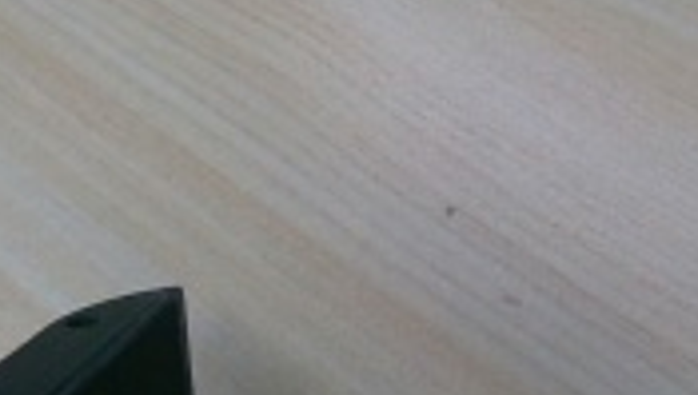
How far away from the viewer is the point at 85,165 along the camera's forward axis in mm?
129

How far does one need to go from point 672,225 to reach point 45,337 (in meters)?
0.075

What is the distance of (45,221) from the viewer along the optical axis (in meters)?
0.125

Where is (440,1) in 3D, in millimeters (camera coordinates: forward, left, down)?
(135, -14, -30)

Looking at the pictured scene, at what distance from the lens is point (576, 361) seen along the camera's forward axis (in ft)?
0.336

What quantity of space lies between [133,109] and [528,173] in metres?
0.057

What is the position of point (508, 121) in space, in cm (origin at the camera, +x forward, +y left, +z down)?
(12.2, -2.3, -1.1)

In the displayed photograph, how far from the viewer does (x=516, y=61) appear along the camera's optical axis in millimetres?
127

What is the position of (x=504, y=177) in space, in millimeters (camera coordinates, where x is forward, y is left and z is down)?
(117, -21, -3)

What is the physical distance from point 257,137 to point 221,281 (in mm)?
22

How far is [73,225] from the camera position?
12.4cm

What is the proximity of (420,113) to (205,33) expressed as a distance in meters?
0.036

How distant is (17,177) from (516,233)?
0.227ft

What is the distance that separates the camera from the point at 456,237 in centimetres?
11.4

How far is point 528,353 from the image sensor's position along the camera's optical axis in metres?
0.104

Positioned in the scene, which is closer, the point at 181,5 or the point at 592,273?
the point at 592,273

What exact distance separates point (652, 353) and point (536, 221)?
2.3 centimetres

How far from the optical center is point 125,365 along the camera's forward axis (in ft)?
0.246

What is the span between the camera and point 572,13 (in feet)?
0.426

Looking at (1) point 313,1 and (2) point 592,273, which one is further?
(1) point 313,1

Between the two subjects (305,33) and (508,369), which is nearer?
(508,369)
